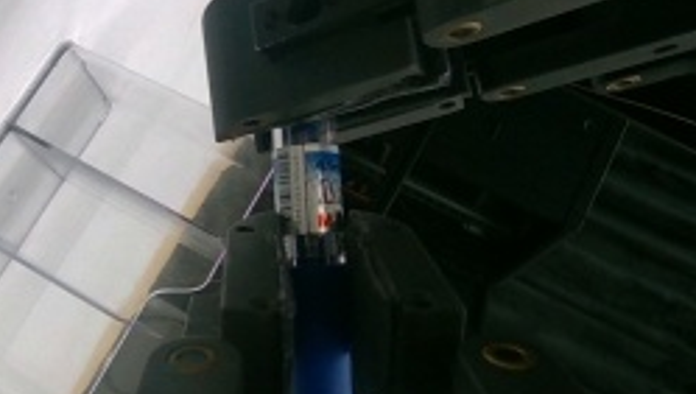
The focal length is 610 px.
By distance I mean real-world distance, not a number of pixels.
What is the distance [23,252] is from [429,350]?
0.18 meters

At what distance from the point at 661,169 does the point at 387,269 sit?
12.691ft

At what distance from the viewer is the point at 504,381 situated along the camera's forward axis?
67mm

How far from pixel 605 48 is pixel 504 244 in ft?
11.15

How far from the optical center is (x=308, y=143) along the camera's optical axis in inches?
3.59

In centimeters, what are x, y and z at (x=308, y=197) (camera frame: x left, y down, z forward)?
(0.6, 0.0, 9.0)

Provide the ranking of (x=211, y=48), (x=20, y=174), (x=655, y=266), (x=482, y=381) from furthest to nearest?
(x=655, y=266)
(x=20, y=174)
(x=211, y=48)
(x=482, y=381)

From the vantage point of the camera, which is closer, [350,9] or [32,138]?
[350,9]

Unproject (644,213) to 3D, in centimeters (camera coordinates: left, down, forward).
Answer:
(-156.9, 9.8, 351.8)

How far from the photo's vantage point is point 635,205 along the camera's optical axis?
11.571ft

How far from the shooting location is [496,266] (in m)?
3.38

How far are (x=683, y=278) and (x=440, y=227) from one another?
4.199 ft

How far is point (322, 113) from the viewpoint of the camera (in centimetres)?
8.9

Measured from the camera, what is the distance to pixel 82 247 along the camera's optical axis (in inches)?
7.99

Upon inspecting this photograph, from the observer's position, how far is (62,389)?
18.6 centimetres

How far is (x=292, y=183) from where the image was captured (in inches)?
3.58

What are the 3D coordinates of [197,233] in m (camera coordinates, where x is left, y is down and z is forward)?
(0.053, 0.013, 0.206)

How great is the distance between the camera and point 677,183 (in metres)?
3.55

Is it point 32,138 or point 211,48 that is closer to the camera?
point 211,48

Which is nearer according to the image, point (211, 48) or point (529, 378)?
point (529, 378)

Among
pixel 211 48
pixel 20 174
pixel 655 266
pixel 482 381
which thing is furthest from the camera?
pixel 655 266

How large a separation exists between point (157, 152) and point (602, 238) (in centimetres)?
358.0

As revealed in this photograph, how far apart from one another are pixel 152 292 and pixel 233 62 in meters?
0.13
